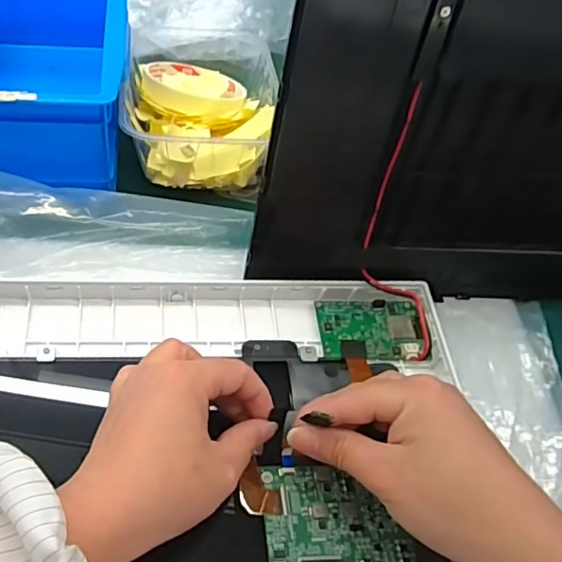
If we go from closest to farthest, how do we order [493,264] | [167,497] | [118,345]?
[167,497], [118,345], [493,264]

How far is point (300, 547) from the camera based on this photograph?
0.260m

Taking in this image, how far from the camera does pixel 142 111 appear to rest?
41.2 cm

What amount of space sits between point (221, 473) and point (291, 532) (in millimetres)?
60

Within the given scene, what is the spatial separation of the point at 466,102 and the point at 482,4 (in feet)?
0.150

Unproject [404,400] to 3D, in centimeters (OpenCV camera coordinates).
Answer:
(4.8, 5.1, 24.4)

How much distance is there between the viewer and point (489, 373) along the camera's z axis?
35.6cm

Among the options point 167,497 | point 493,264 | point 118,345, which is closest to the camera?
point 167,497

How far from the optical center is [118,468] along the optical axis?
211 millimetres

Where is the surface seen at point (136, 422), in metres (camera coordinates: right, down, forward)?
(-0.062, 0.060, 0.223)

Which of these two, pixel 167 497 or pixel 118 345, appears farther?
pixel 118 345

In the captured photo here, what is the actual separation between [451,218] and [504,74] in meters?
0.079

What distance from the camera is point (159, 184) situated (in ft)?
1.315

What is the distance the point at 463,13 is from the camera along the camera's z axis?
0.273 metres

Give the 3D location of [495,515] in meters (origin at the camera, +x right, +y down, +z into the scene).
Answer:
(0.074, 0.086, 0.215)

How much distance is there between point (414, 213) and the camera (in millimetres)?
338

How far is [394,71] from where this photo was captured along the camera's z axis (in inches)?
10.88

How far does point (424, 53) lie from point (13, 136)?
0.782 ft

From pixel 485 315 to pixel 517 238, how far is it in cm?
5.2

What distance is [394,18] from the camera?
26.1 cm

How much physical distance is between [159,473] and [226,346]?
0.396 feet

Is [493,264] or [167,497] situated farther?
[493,264]
